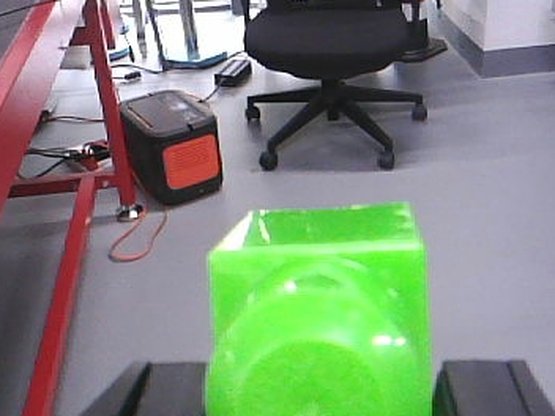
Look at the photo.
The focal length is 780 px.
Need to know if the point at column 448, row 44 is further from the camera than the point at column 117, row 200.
yes
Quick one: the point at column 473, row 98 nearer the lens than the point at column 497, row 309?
no
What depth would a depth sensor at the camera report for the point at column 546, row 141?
2.51 meters
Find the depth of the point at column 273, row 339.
0.09 meters
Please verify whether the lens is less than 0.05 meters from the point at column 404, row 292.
no
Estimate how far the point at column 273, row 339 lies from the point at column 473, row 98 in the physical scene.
2.89 meters
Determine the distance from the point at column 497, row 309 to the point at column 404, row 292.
1.81 meters
